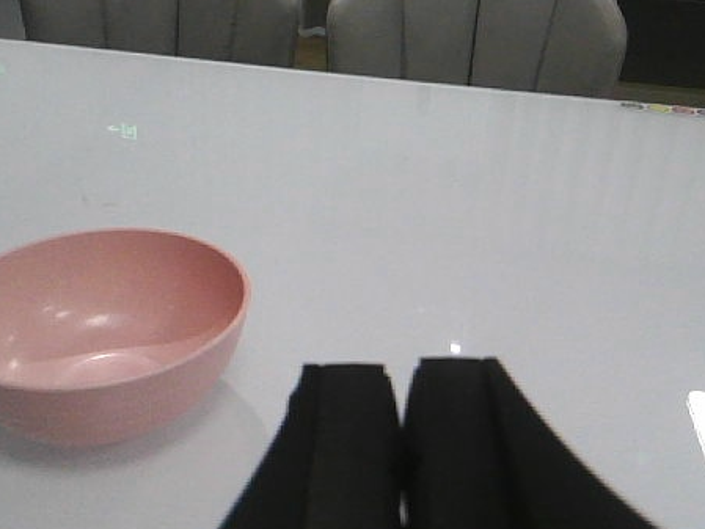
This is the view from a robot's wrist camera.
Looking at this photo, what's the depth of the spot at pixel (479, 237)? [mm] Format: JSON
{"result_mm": 559}
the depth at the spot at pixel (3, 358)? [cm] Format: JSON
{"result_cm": 37.8}
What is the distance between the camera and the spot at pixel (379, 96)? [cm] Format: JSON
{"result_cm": 83.7}
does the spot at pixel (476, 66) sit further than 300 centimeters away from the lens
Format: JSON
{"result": false}
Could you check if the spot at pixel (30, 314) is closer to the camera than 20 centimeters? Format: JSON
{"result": false}
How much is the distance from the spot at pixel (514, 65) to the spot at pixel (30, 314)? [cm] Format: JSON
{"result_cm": 102.0}
